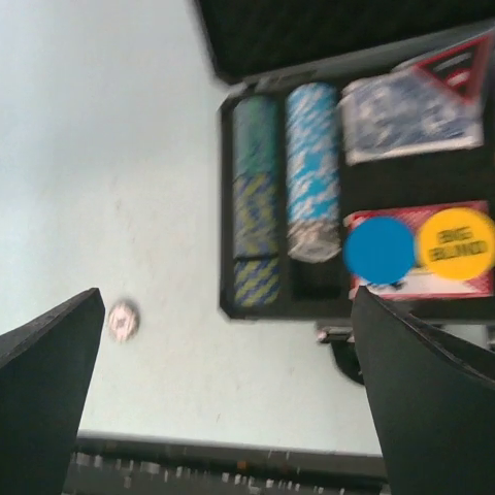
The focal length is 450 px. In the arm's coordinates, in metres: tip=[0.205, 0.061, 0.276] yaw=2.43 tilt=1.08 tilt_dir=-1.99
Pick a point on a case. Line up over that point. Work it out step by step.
Case: at (283, 43)
Where the gripper would land: (374, 299)
Gap right in the picture: about -0.059 m
Gap up in the picture: about 0.223 m
Picture right, in the arm's axes = (cos(yaw), sin(yaw)) = (cos(2.43), sin(2.43)) = (-0.757, 0.653)
Picture up, in the arm's axes = (-sin(yaw), cos(yaw)) = (-0.653, -0.757)
Move = gap right * picture right + gap up * picture up = -0.059 * (-0.757, 0.653) + 0.223 * (-0.653, -0.757) = (-0.101, -0.207) m
Target = tip + move = (0.205, 0.061) + (-0.101, -0.207) = (0.104, -0.146) m
Distance to move = sqrt((-0.101)^2 + (-0.207)^2) = 0.230 m
Lined up before moving (within 0.02 m)? 0.230 >= 0.02, so no
